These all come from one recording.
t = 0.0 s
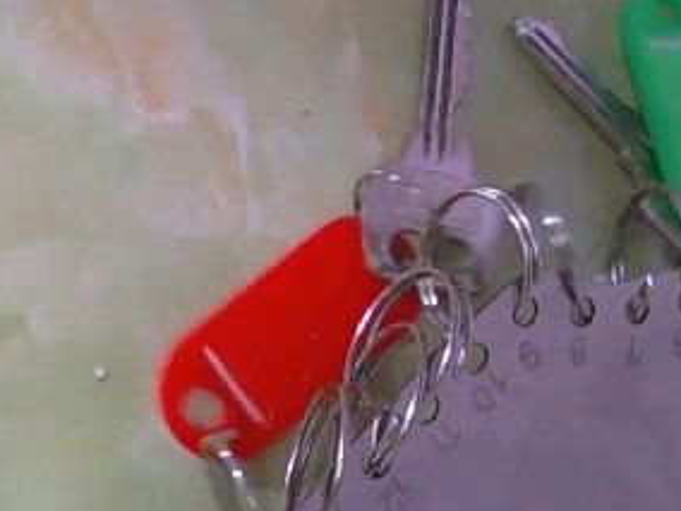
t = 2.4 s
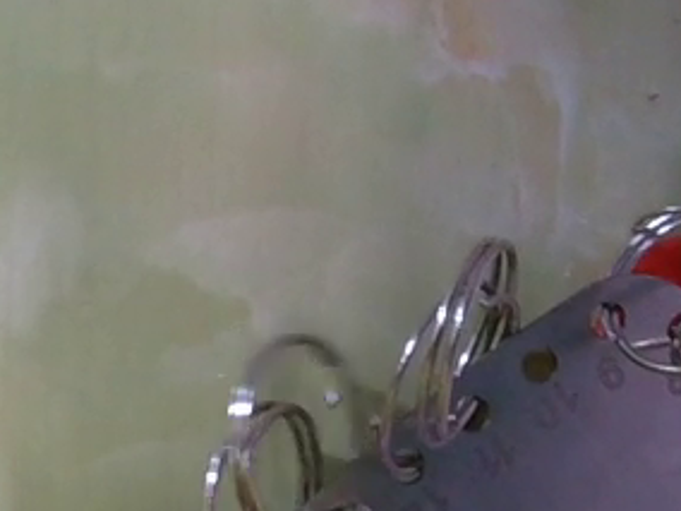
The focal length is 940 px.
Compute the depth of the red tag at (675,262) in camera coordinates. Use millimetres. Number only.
120
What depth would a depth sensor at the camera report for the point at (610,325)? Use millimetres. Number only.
116
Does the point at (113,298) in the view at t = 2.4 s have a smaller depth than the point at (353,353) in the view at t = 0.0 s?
yes
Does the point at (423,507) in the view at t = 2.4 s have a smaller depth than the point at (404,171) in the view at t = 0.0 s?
yes
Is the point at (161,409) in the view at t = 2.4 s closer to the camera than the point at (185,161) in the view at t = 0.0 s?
yes
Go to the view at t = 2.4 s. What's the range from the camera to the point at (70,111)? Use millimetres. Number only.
101
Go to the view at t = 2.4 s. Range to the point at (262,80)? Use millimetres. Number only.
108
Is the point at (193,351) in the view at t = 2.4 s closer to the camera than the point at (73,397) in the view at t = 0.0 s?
yes
